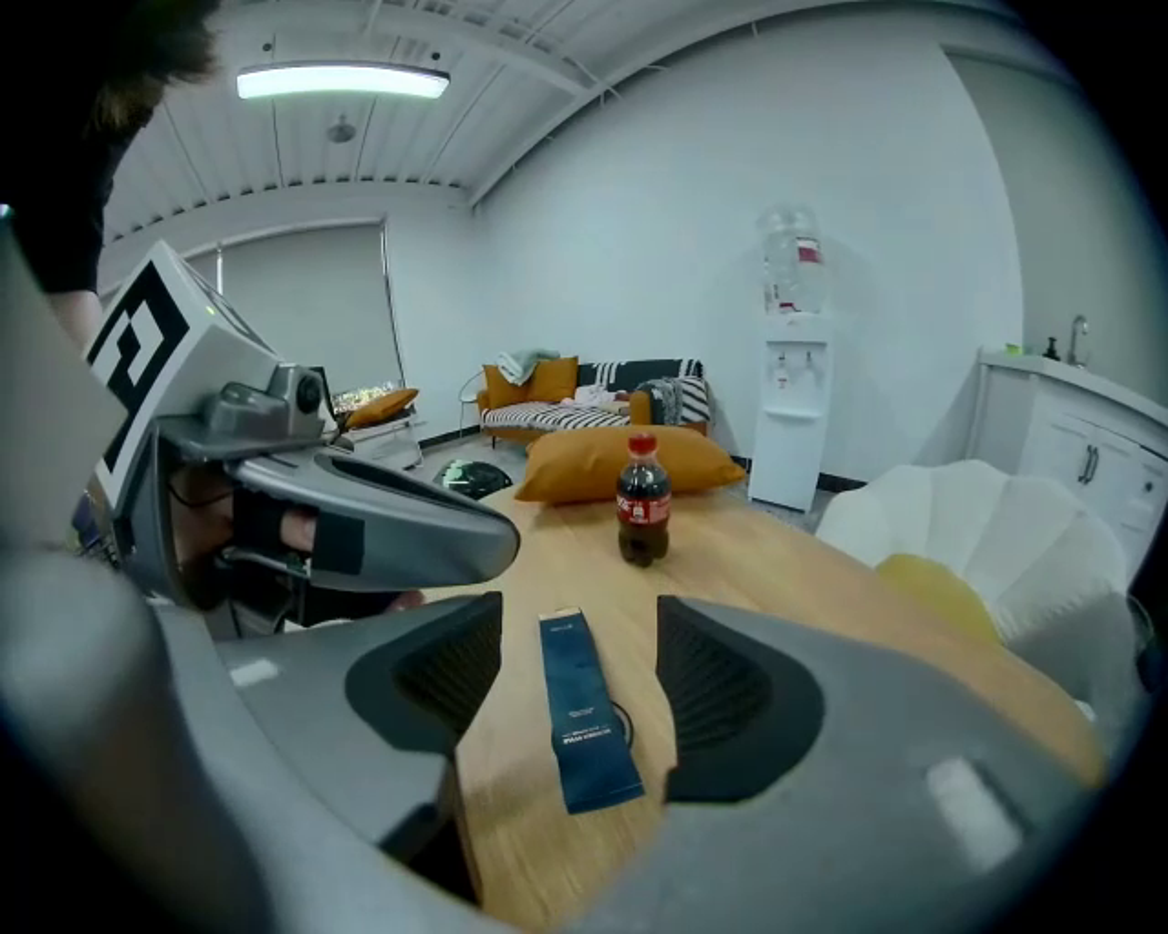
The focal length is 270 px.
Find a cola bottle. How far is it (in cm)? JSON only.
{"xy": [641, 500], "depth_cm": 27.5}
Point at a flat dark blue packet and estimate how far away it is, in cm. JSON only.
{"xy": [584, 708], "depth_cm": 14.6}
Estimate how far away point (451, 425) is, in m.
2.899
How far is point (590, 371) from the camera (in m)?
1.999
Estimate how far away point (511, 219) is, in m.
2.093
